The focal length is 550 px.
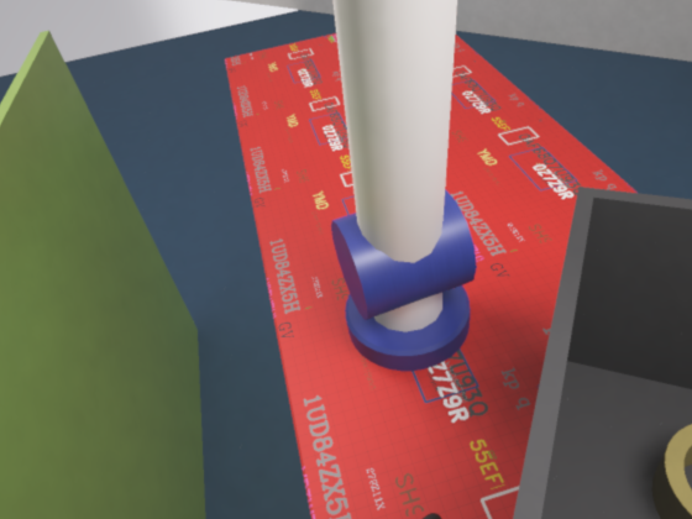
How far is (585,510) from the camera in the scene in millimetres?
476

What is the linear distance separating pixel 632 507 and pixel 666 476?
0.164 ft

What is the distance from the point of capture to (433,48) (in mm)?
361

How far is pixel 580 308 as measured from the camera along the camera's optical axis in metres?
0.528

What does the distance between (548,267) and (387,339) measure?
0.241 metres

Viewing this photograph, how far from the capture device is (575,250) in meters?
0.402

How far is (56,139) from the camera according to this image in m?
1.111

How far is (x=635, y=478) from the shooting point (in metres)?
0.489

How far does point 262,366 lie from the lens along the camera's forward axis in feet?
5.838

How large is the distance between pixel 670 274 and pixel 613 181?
0.377 metres

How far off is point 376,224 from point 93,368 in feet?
2.413

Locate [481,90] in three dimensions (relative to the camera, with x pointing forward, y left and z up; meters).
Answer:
(1.053, -0.261, 0.326)

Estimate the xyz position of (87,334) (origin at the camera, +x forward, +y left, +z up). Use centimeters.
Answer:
(101.6, 47.1, -13.6)

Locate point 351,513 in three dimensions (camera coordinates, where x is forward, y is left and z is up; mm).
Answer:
(507, -5, -231)

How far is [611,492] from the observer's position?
0.484m

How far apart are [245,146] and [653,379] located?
759mm

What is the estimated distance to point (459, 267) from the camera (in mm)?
545

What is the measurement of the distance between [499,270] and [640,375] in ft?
0.672
